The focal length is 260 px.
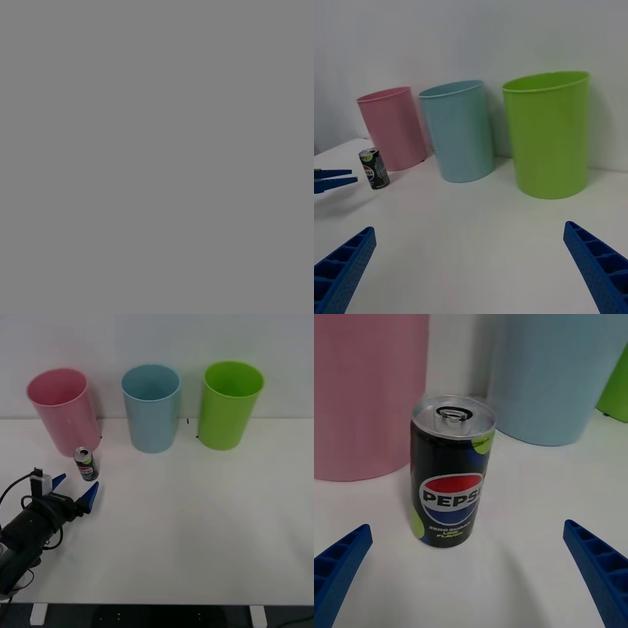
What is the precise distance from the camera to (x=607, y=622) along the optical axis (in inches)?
3.90

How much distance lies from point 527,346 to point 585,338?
5.7cm

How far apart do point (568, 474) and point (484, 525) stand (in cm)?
13.1

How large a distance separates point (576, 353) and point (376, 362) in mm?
196

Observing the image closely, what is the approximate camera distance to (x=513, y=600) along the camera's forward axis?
0.566 feet

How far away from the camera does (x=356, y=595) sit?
0.539 ft

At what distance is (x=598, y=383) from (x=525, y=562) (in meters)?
0.22

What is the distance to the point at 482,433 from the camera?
144 millimetres

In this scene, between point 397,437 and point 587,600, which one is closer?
point 587,600

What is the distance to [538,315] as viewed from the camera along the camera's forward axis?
0.25m

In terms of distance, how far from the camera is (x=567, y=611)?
0.17 meters

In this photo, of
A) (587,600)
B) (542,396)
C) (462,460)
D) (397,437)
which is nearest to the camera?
(462,460)

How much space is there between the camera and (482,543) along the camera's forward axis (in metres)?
0.21

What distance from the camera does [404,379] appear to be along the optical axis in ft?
0.69

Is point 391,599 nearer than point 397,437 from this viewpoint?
Yes

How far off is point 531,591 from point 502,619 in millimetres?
30

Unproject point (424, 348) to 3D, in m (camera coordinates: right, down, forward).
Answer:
(-0.041, -0.109, 0.222)

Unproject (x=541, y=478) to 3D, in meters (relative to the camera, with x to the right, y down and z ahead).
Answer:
(0.078, 0.008, 0.286)

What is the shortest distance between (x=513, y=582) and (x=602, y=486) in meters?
0.17

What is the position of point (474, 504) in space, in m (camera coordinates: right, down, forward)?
(0.003, 0.023, 0.181)

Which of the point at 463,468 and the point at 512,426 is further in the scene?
the point at 512,426

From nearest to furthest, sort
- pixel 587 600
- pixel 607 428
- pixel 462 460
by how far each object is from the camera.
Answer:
pixel 462 460
pixel 587 600
pixel 607 428

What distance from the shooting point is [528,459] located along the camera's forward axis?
313mm
